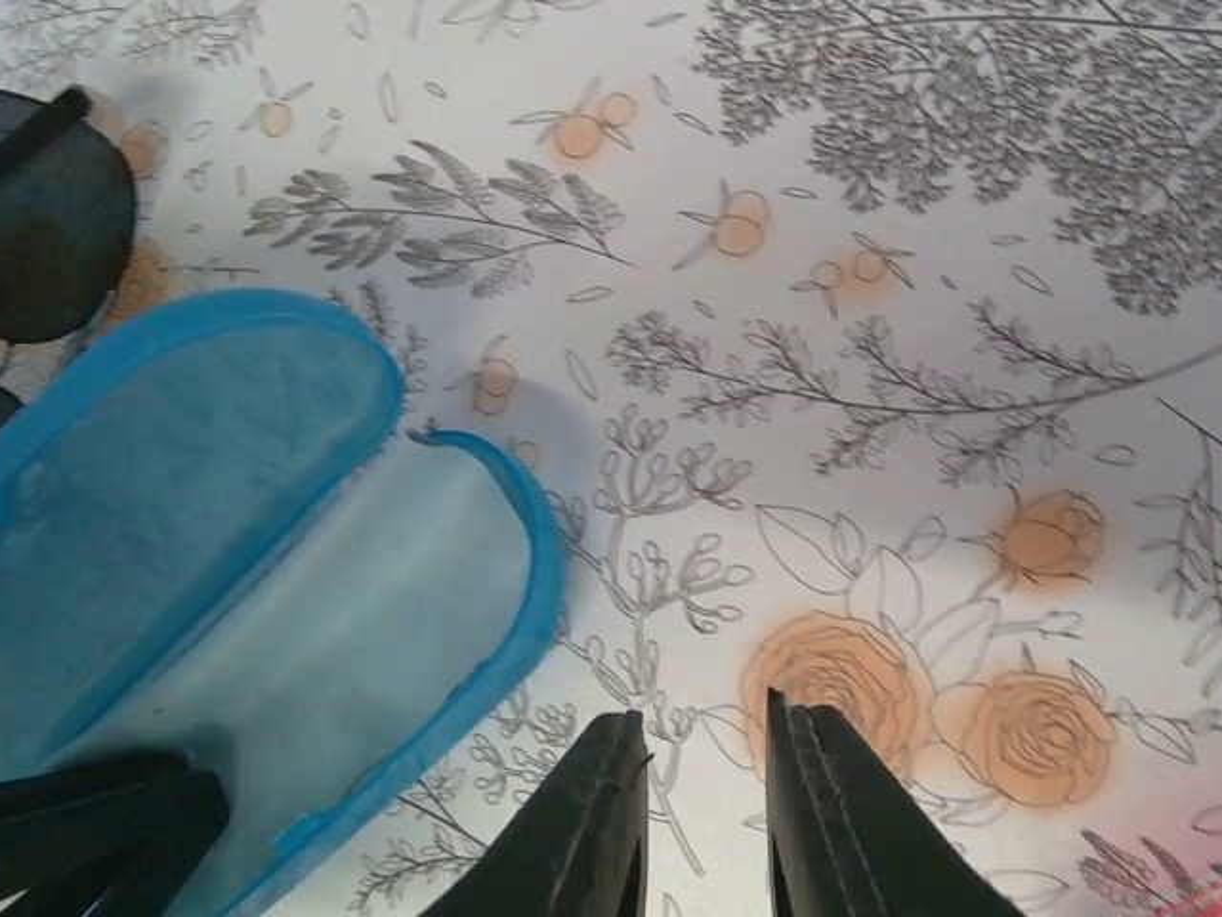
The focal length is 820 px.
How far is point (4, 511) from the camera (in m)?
0.14
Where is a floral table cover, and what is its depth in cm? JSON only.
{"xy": [963, 310], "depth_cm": 17.0}
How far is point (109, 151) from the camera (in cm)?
21.6
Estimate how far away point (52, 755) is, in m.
0.19
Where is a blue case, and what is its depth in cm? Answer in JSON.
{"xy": [233, 600], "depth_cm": 19.1}
